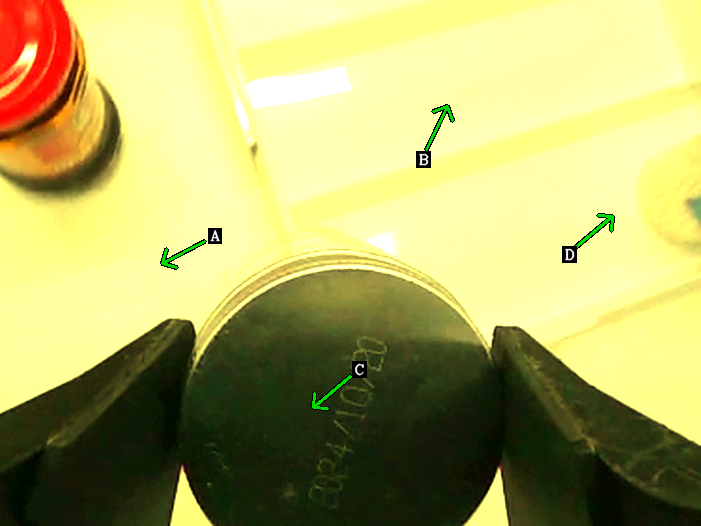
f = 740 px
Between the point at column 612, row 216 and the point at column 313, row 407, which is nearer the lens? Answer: the point at column 313, row 407
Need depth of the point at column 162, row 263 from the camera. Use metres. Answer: 0.38 meters
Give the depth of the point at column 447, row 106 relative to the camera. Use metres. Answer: 0.41 meters
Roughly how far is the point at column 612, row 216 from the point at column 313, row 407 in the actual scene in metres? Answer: 0.34 meters
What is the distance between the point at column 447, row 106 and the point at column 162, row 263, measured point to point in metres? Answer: 0.18 meters
